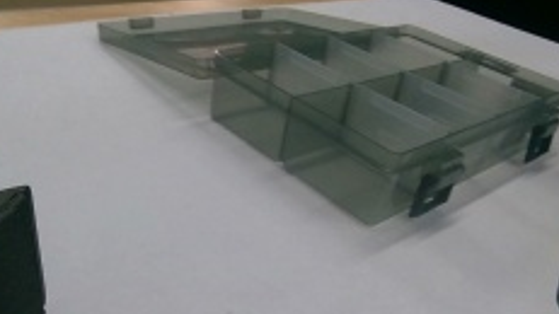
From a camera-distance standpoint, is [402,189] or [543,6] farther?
[543,6]

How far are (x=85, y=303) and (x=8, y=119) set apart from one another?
14.4 cm

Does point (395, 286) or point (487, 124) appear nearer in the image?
point (395, 286)

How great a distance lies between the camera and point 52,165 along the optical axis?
0.811 ft

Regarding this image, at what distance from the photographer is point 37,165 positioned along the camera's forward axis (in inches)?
9.65

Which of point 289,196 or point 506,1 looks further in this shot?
point 506,1

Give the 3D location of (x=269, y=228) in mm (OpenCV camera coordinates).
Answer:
(-5, 32, 236)

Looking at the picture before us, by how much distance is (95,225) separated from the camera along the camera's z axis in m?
0.215

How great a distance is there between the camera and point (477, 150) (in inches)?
11.34

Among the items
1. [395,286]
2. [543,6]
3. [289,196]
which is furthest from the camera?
[543,6]

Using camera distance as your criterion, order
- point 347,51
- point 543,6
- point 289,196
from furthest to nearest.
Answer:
point 543,6, point 347,51, point 289,196

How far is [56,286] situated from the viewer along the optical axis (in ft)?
0.600

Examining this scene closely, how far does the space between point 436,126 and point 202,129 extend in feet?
0.422

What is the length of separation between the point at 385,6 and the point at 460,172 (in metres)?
0.434

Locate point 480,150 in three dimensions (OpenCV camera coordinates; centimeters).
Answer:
(10.7, -0.3, 29.0)

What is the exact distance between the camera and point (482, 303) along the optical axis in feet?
0.716

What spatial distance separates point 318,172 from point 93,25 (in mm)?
263

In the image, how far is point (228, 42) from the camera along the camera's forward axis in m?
0.438

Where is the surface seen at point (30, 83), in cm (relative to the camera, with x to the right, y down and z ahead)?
(-15.4, -4.6, 31.8)

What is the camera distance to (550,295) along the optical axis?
23.0 cm

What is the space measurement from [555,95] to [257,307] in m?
0.241

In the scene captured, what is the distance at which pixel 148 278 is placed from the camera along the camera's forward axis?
0.194 meters

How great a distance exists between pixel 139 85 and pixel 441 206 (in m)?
0.200
